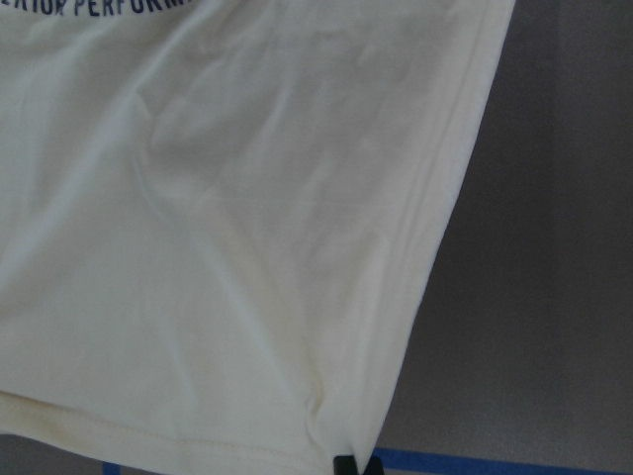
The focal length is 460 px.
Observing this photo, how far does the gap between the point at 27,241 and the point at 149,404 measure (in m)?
0.105

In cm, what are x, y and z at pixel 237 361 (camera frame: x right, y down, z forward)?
(-3.7, 5.8, 21.1)

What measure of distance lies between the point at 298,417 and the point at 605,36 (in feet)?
0.657

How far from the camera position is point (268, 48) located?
20.7 centimetres

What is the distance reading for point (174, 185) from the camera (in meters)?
0.217

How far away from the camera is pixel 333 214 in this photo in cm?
20.2

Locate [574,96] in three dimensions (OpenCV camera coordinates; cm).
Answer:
(10.6, -5.8, 18.8)

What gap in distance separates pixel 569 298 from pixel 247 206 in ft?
0.486

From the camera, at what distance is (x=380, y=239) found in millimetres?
192

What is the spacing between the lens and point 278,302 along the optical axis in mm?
202

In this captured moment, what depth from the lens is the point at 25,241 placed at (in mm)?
236

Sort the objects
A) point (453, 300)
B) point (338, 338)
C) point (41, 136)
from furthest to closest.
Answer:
point (41, 136), point (453, 300), point (338, 338)

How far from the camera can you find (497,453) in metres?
0.213

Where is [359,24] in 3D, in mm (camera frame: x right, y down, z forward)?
(18, -92, 198)

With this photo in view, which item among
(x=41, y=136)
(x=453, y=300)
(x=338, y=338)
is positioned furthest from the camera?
(x=41, y=136)

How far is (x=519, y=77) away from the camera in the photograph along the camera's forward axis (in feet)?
0.625

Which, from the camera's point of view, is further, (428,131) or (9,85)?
(9,85)

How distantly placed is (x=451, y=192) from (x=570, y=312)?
0.251ft

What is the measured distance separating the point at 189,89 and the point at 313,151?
0.066 metres

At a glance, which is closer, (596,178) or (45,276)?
(596,178)

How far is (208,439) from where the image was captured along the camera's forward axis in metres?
0.216

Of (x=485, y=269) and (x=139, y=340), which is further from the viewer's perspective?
(x=139, y=340)

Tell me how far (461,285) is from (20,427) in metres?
0.241
